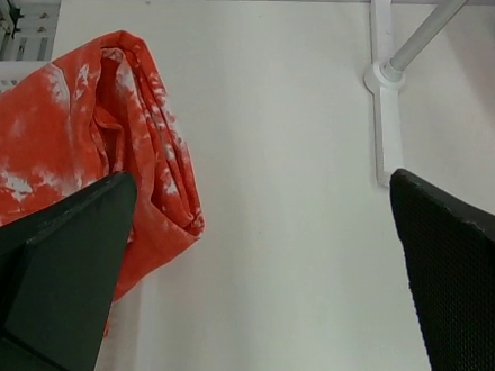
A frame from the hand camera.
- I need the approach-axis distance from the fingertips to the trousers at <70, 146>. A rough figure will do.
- 16 centimetres
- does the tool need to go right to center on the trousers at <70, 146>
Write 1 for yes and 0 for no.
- 0
